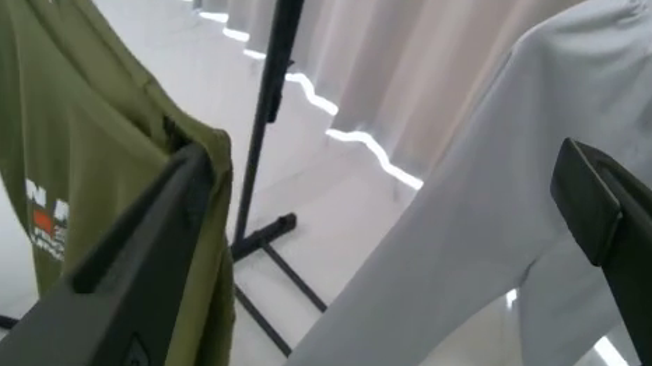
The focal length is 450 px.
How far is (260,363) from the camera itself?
1029 millimetres

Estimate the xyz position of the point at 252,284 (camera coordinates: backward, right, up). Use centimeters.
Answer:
(-116.1, -18.1, -25.3)

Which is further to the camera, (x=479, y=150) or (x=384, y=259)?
(x=384, y=259)

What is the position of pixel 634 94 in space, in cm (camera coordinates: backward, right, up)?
(-36.7, 26.5, 7.6)

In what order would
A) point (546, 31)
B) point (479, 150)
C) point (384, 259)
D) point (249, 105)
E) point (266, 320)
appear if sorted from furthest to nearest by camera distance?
point (249, 105) > point (266, 320) > point (384, 259) > point (479, 150) > point (546, 31)

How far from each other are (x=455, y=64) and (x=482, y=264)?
921mm

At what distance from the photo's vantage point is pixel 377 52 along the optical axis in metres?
1.450

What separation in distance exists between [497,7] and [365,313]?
0.944 m

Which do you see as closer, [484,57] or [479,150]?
[479,150]

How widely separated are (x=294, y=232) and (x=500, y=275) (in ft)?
2.720

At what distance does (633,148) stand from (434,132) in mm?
1036

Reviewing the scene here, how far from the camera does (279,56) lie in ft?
2.603

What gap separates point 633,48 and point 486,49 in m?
0.929

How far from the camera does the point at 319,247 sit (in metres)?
1.285

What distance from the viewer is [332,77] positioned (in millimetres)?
1680

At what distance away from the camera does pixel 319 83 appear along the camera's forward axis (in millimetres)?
1732

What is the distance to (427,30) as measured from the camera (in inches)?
51.99

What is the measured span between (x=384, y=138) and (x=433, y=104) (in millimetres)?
260

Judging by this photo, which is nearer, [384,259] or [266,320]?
[384,259]

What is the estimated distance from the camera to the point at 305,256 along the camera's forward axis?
4.120 ft

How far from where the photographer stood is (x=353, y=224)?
1.368 metres

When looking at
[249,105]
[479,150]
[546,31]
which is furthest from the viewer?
[249,105]

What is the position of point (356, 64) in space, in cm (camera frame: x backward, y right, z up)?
(-149.2, 10.4, 39.5)
